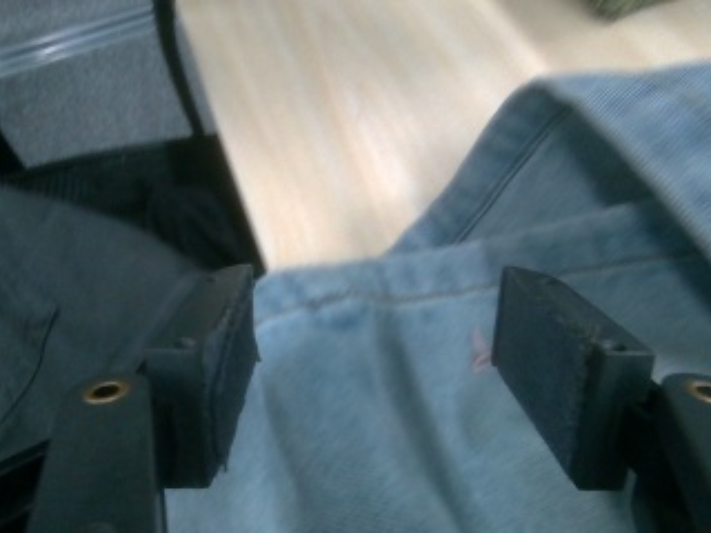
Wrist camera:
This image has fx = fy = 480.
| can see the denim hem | Yes |
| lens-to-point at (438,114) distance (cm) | 20.8 |
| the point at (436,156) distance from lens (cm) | 19.9 |
